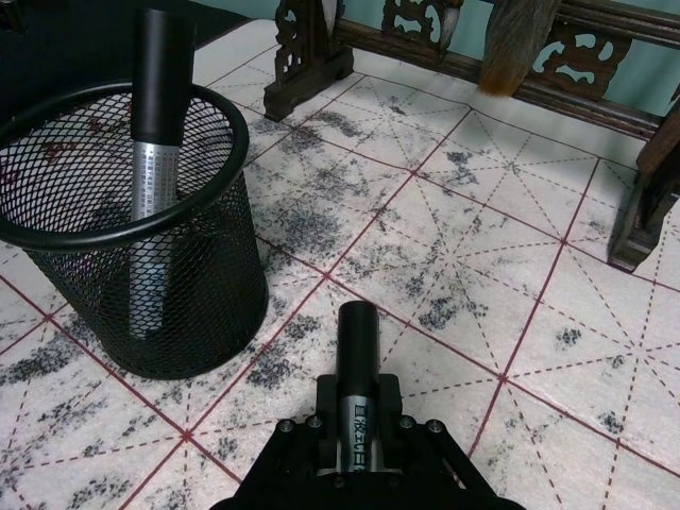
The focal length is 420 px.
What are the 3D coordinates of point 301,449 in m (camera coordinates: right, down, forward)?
(-0.012, 0.063, 0.134)

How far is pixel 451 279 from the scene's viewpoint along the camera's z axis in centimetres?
22.2

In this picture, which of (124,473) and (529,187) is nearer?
(124,473)

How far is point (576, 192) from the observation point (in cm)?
26.8

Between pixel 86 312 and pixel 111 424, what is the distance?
0.055 meters

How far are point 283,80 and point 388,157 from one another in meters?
0.096

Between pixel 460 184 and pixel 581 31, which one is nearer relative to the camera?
pixel 581 31

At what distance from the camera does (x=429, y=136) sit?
0.994ft

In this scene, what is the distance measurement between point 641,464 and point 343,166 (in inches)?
8.61

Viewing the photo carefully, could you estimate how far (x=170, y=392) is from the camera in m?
0.183

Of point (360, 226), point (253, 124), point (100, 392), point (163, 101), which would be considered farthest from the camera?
point (253, 124)

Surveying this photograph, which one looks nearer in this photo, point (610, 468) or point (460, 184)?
point (610, 468)

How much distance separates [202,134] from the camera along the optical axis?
178 mm

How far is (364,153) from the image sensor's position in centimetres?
29.0

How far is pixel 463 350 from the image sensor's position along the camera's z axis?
19.7 centimetres

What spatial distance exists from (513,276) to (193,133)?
0.175 m

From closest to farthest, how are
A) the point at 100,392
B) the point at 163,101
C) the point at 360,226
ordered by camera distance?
the point at 163,101, the point at 100,392, the point at 360,226

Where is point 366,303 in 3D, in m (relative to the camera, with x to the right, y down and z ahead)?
(0.012, 0.020, 0.178)

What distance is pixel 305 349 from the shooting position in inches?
7.76

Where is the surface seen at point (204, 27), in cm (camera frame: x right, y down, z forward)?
(-13.3, -22.9, 41.6)

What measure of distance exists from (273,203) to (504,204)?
0.143 meters

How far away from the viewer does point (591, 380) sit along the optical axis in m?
0.188

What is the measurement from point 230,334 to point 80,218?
0.121 m
